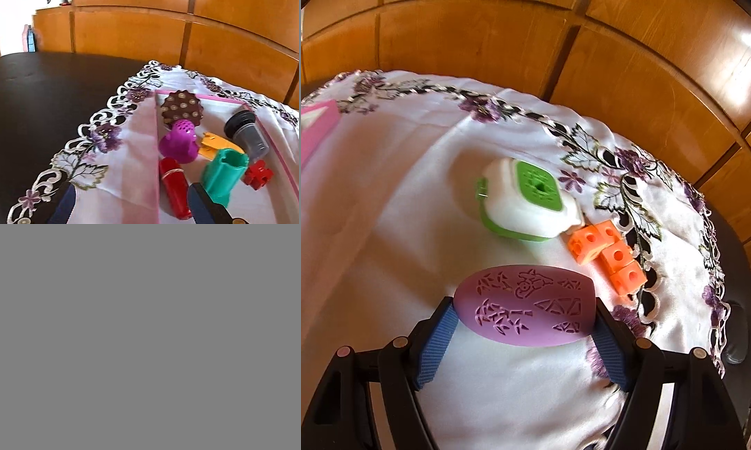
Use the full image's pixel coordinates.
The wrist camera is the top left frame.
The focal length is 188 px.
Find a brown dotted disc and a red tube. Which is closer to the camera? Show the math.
Brown dotted disc: at (181, 106), depth ≈ 25.6 cm
Red tube: at (174, 187), depth ≈ 18.2 cm
Depths: 18.2 < 25.6
Answer: red tube
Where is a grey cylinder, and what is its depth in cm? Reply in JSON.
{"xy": [247, 131], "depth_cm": 22.8}
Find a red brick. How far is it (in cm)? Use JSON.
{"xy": [258, 175], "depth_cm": 20.1}
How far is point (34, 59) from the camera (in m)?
0.557
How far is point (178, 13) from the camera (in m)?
0.442
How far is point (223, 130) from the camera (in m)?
0.263
